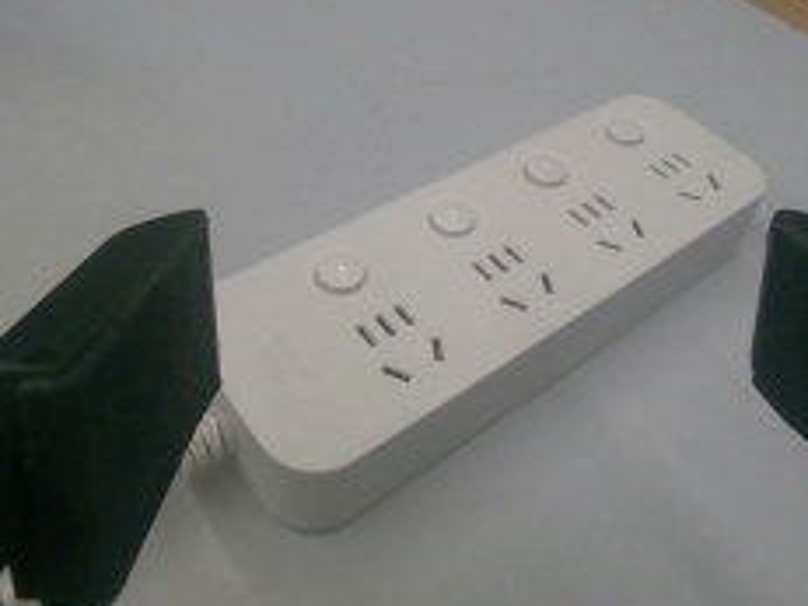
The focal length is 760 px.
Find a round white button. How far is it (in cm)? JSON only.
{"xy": [449, 215], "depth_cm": 24.3}
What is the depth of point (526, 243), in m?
0.24
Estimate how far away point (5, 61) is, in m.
0.33
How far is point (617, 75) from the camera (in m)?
0.37
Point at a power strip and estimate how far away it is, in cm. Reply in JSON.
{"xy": [397, 327], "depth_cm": 21.1}
